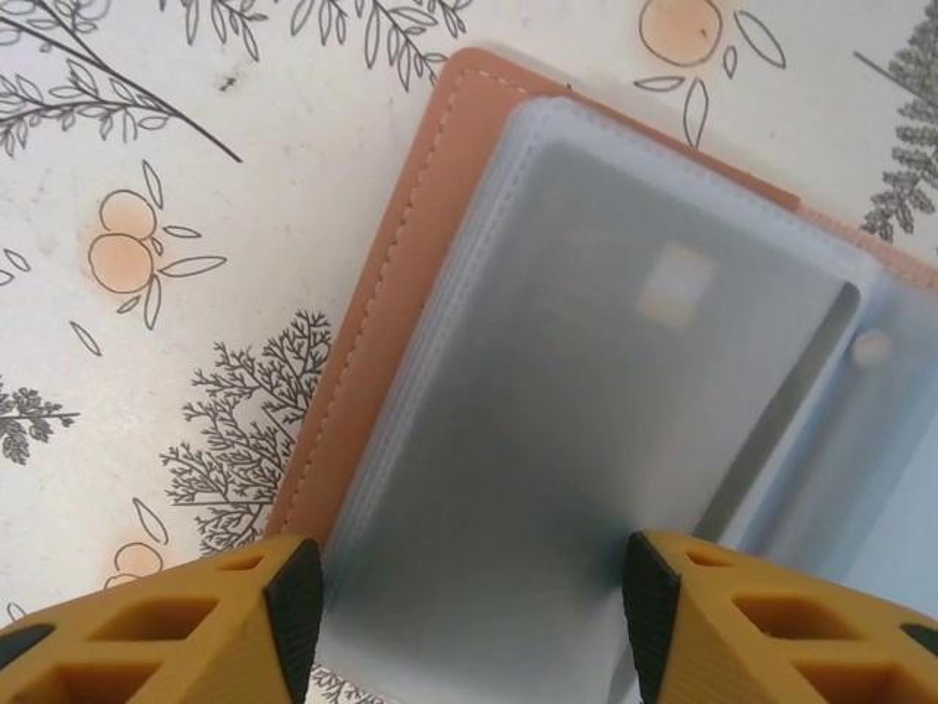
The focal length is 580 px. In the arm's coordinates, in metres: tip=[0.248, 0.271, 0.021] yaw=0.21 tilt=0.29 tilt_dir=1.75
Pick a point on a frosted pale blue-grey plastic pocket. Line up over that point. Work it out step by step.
Frosted pale blue-grey plastic pocket: pixel (425, 486)
Where the gripper would land: (474, 561)
Error right in the picture: about -0.007 m
Error up in the picture: about 0.013 m
Picture right, in the arm's axes = (cos(yaw), sin(yaw)) = (cos(0.21), sin(0.21)) = (0.978, 0.208)
Picture up, in the arm's axes = (-sin(yaw), cos(yaw)) = (-0.208, 0.978)
Move = error right * picture right + error up * picture up = -0.007 * (0.978, 0.208) + 0.013 * (-0.208, 0.978) = (-0.010, 0.011) m
Goal = tip + move = (0.248, 0.271) + (-0.010, 0.011) = (0.238, 0.282) m
Length of the move = sqrt((-0.010)^2 + 0.011^2) = 0.015 m
Lined up before the move (within 0.02 m)? 0.015 < 0.02, so yes
